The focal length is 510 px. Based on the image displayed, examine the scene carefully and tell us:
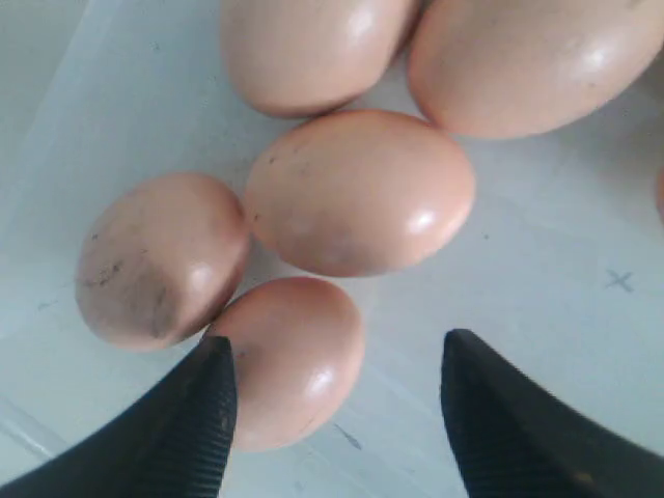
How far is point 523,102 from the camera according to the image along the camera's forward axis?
0.11 metres

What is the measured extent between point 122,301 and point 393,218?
0.07m

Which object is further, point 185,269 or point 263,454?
point 263,454

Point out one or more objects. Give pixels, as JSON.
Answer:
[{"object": "clear box", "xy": [540, 259]}]

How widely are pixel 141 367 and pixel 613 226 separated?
169mm

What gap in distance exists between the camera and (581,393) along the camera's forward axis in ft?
0.55

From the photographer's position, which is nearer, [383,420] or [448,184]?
[448,184]

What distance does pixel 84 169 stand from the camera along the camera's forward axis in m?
0.17

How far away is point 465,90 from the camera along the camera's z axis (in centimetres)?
10.8

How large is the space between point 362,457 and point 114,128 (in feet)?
0.47

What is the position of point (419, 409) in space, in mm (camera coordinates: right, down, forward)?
(31, 63, 180)

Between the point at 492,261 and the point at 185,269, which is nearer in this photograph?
the point at 185,269

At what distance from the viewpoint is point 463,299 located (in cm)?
16.7

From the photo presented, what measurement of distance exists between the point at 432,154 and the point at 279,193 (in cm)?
3.7

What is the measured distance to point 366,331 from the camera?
176mm

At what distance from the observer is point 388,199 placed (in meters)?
0.12

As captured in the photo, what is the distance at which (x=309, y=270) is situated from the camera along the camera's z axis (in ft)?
0.44

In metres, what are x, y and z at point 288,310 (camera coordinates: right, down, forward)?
(-0.011, 0.021, 0.135)
